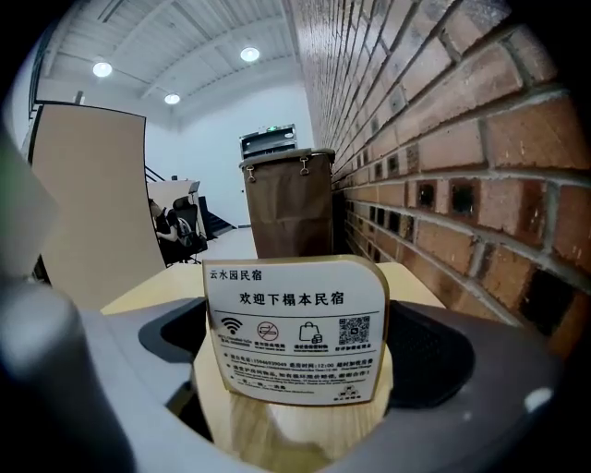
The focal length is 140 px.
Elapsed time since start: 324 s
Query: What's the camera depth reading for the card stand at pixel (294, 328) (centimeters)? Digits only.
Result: 7
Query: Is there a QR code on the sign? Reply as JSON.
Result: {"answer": "yes"}
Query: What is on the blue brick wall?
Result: The brick wall is reddish-brown, not blue, and nothing is clearly seen hanging on it.
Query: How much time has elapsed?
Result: 324 s
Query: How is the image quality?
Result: The image is a bit soft, with strong fisheye distortion and dark corners.
